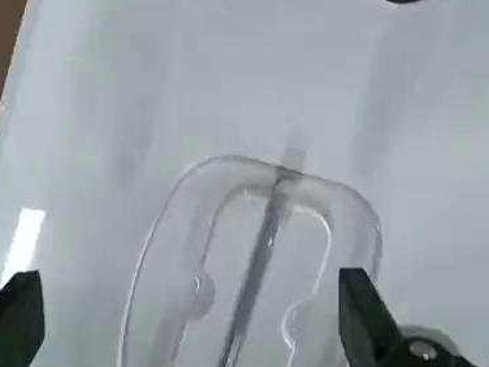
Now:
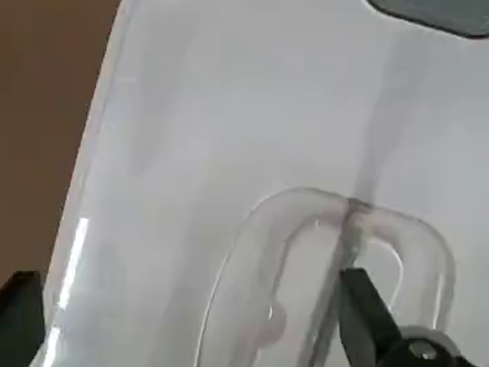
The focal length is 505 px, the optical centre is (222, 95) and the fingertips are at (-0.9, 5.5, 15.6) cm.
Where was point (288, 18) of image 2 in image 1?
out of view
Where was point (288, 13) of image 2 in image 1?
out of view
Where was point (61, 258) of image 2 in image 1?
out of view
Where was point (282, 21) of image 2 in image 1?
out of view
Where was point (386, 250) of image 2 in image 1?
[315, 218]
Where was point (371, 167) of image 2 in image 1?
[298, 135]
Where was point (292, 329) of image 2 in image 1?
[221, 299]
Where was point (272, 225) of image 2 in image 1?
[200, 194]
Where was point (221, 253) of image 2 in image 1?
[147, 223]
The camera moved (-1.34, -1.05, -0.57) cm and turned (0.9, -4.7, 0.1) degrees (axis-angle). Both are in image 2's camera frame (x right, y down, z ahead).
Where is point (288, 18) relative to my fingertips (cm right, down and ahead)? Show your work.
In image 1: out of view, so can't triangulate
Depth by eye ≈ 19.8 cm
Right of the camera = (x - centre x) * depth / focal length = (288 - 222) * 19.8 / 505 = 2.6 cm
Down from the camera = (y - centre y) * depth / focal length = (18 - 95) * 19.8 / 505 = -3.0 cm
From the fingertips = (right, down, depth) - fingertips = (2.6, -3.0, 19.8) - (-0.9, 5.5, 15.6) = (3.5, -8.5, 4.2) cm
Between the fingers? no
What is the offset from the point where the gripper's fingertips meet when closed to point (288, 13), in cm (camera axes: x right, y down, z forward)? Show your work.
In image 1: out of view, so can't triangulate
Depth by eye ≈ 19.8 cm
Right of the camera = (x - centre x) * depth / focal length = (288 - 222) * 19.8 / 505 = 2.6 cm
Down from the camera = (y - centre y) * depth / focal length = (13 - 95) * 19.8 / 505 = -3.2 cm
From the fingertips = (right, down, depth) - fingertips = (2.6, -3.2, 19.8) - (-0.9, 5.5, 15.6) = (3.5, -8.7, 4.2) cm
Between the fingers? no
